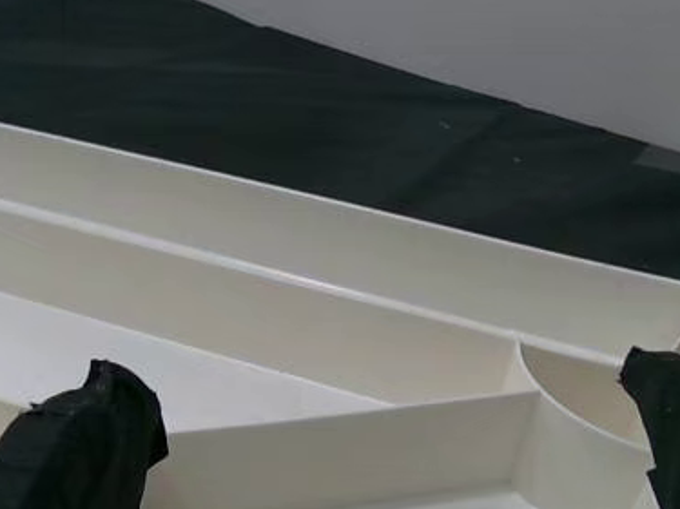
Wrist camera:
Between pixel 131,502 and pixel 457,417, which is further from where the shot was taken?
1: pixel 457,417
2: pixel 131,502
1
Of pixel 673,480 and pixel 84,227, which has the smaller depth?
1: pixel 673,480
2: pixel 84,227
1
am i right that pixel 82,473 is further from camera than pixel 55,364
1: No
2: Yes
1
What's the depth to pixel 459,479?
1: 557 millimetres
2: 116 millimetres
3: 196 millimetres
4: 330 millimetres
3
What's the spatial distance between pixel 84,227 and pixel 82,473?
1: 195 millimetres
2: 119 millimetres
1
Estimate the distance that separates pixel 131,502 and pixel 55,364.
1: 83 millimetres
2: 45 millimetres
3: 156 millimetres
3
